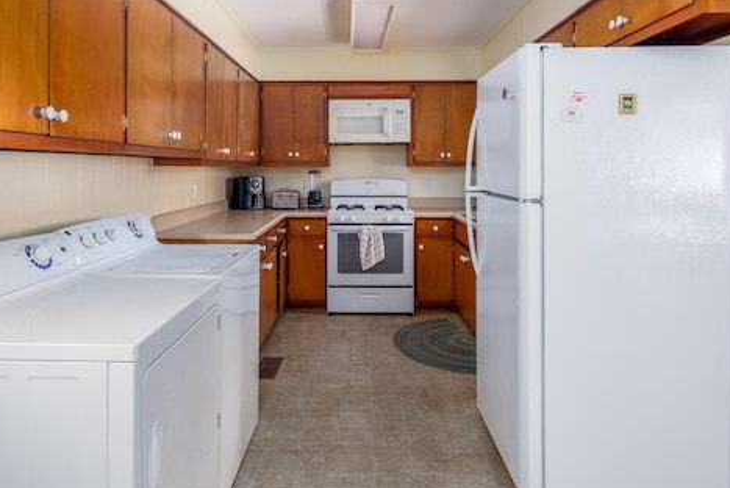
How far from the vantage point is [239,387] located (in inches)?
89.0

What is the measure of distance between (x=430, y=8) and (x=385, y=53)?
1.29 m

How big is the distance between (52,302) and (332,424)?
1.66 metres

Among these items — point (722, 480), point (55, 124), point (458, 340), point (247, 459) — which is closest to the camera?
point (55, 124)

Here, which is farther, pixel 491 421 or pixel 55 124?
pixel 491 421

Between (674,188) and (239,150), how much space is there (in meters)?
3.06

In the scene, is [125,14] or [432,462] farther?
[432,462]

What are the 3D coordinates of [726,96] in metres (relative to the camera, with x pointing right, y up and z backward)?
(1.25, 0.51, -1.90)

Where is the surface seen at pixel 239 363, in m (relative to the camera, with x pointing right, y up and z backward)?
(-0.52, -0.50, -2.25)

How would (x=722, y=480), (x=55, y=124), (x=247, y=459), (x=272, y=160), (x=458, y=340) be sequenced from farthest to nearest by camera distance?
1. (x=272, y=160)
2. (x=458, y=340)
3. (x=247, y=459)
4. (x=722, y=480)
5. (x=55, y=124)

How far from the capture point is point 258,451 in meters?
2.48

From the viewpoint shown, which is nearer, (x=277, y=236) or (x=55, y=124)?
(x=55, y=124)

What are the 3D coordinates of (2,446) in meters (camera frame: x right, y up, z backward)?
(-0.75, -0.42, -1.11)

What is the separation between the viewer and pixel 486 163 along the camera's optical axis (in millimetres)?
2480

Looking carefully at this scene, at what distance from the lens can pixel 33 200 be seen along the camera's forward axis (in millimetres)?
1915

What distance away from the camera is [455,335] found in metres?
4.30

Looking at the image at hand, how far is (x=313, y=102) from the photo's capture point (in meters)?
5.12

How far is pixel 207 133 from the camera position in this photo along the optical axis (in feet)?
10.3

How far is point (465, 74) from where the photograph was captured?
532 cm

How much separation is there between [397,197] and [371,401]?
8.42ft

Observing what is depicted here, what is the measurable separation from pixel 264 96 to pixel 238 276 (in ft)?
11.0

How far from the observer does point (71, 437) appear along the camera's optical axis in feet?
3.64

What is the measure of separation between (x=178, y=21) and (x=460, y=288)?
3108 mm
